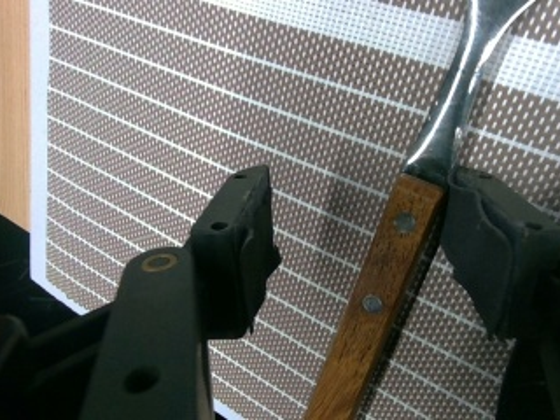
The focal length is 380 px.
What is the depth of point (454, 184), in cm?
9.5
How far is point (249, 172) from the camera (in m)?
0.100
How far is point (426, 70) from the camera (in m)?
0.101
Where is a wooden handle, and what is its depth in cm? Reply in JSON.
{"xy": [413, 205], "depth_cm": 9.6}
